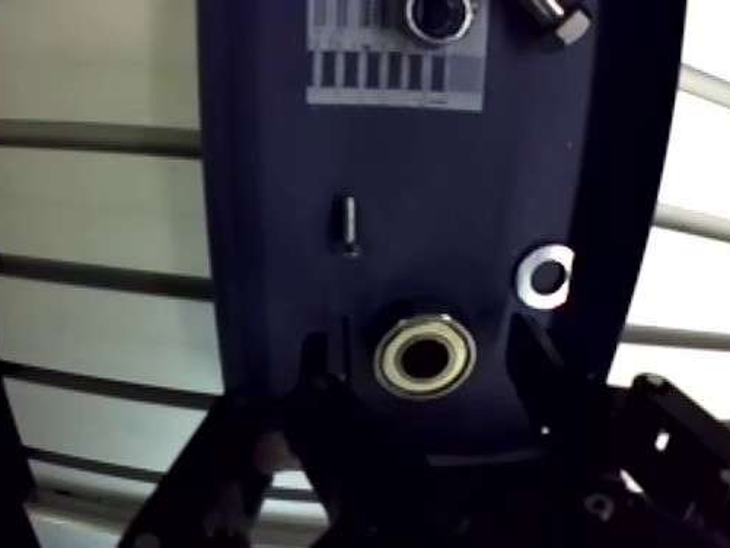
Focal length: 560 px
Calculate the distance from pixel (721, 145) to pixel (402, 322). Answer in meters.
0.134 m
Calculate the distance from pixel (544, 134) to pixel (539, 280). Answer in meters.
0.049 m
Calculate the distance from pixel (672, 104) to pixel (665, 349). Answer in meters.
0.117 m
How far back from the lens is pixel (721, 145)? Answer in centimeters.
16.9 cm
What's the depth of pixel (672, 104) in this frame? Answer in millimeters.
132 mm
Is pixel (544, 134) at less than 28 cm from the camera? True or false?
true
